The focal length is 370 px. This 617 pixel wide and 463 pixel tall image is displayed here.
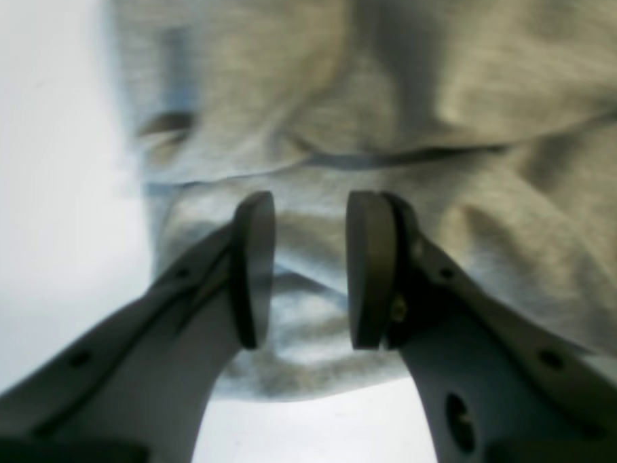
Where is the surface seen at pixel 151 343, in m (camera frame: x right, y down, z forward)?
(-0.028, 0.020, 0.066)

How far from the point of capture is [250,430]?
6.43 inches

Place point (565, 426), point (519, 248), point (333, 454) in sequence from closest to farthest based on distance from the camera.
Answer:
point (565, 426)
point (519, 248)
point (333, 454)

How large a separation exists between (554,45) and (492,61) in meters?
0.022

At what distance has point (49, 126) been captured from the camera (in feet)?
0.570

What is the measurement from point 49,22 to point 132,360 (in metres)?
0.183

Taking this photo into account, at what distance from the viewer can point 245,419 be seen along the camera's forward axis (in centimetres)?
16.4

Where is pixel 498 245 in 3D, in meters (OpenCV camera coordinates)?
(0.065, 0.005, 0.124)

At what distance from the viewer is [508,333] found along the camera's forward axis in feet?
0.209

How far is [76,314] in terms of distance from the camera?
0.574 feet

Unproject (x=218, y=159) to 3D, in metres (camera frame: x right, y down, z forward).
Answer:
(-0.034, -0.027, 0.140)

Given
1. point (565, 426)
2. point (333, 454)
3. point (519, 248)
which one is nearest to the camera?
point (565, 426)

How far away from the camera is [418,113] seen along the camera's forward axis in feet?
0.417

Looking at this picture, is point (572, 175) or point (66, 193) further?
point (66, 193)

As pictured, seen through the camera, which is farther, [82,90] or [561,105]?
[82,90]

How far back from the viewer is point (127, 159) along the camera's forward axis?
0.165 meters

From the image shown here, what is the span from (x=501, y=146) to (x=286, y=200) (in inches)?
3.12

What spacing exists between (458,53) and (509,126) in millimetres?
30

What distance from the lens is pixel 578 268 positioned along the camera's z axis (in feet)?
0.389

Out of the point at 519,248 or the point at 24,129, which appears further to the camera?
the point at 24,129

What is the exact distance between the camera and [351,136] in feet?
0.440

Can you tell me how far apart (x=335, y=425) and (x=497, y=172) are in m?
0.119

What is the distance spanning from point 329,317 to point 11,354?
164mm
